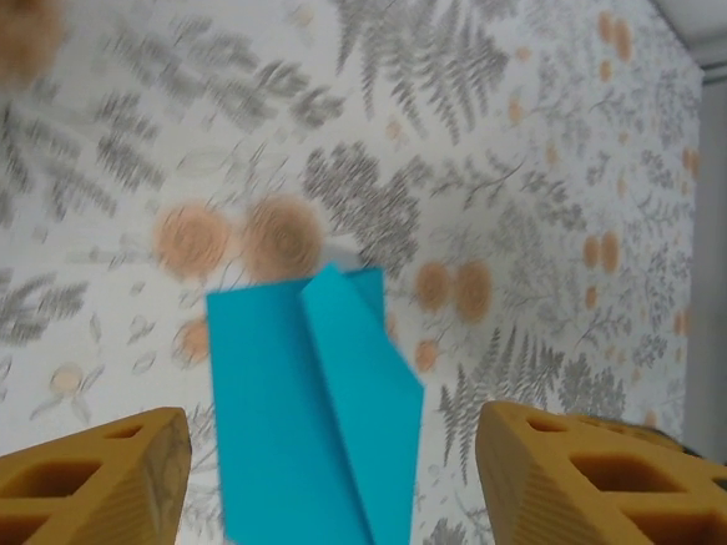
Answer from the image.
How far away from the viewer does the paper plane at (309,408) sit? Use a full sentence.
The paper plane at (309,408) is at a depth of 225 millimeters.

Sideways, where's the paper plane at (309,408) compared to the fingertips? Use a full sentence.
To be in line with the paper plane at (309,408), the fingertips should slide 9 millimeters to the left.

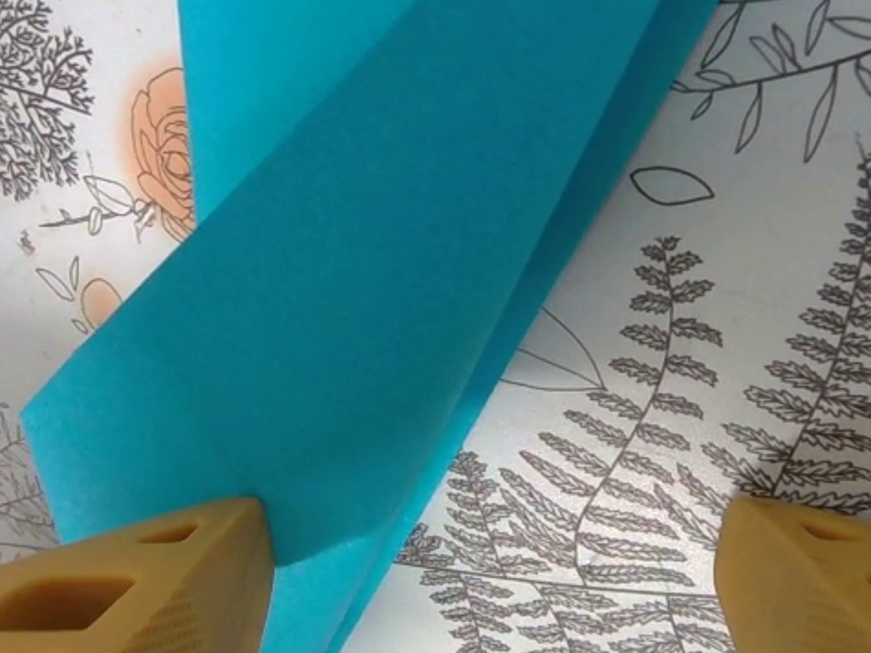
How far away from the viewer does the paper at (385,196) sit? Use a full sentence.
The paper at (385,196) is at a depth of 80 millimeters.

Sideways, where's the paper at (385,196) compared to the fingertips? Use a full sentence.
To be in line with the paper at (385,196), the fingertips should slide 13 millimeters to the left.

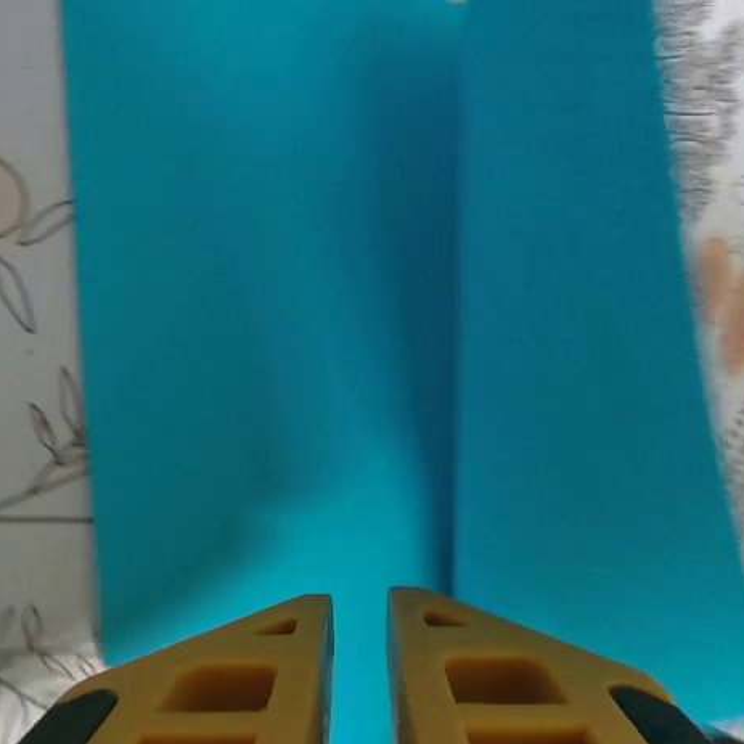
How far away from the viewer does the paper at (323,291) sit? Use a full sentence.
The paper at (323,291) is at a depth of 101 millimeters.

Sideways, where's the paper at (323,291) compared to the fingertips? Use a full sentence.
To be in line with the paper at (323,291), the fingertips should slide 6 millimeters to the left.

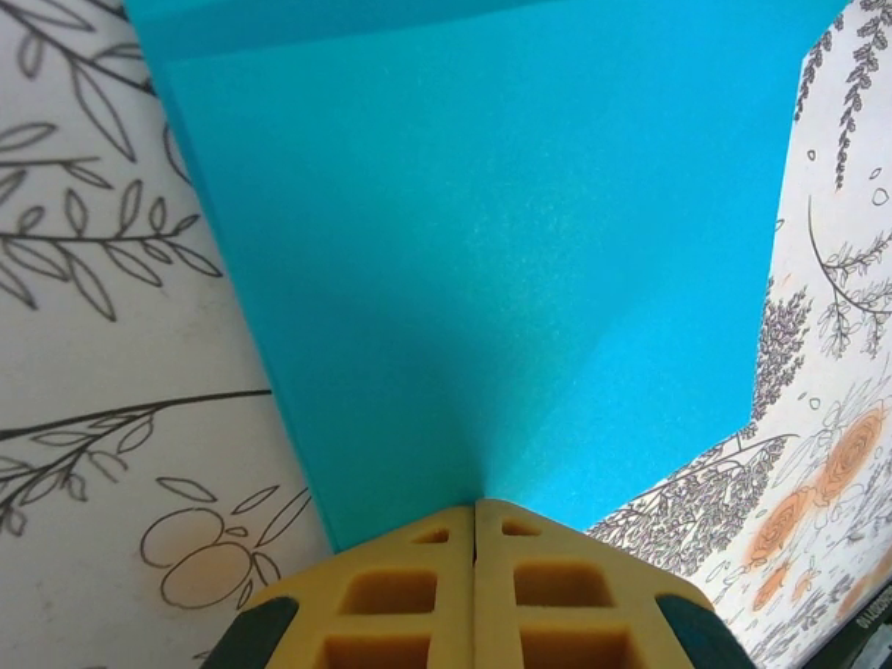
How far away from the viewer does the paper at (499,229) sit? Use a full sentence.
The paper at (499,229) is at a depth of 74 millimeters.

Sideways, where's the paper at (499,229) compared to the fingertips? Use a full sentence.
To be in line with the paper at (499,229), the fingertips should slide 3 millimeters to the right.

